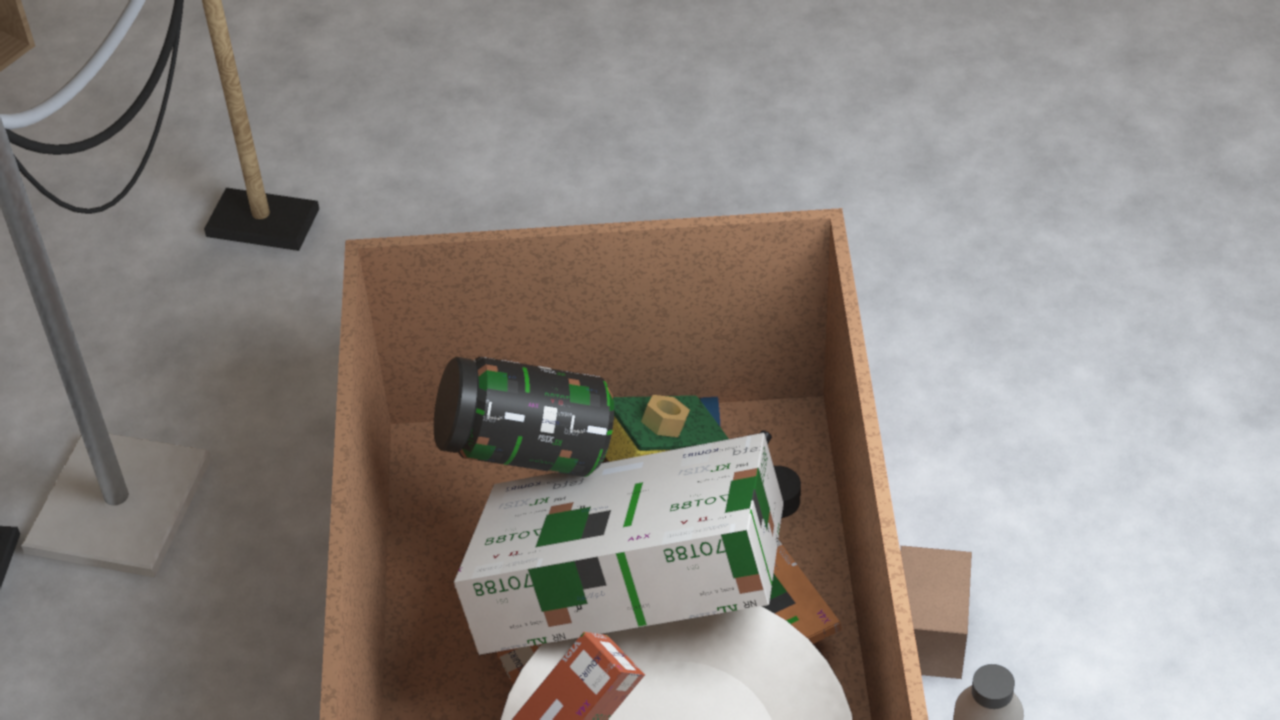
Taking 10 feet as the threshold, is the box at x=938, y=607 beyond it from the camera? (yes/no) no
How far from the spot at pixel x=660, y=694 is the spot at pixel x=842, y=678? 0.6 feet
distance camera the jar at x=523, y=415 5.3 feet
Distance of the nut at x=665, y=416 from the lens? 5.6 feet
which is nearer, the spot at pixel x=709, y=280 or the spot at pixel x=1219, y=93 the spot at pixel x=709, y=280
How far does the camera sit from the spot at pixel x=660, y=694? 5.2 feet
How much distance lies between the box at x=938, y=607 and the nut at x=665, y=416, point to point? 0.9 feet
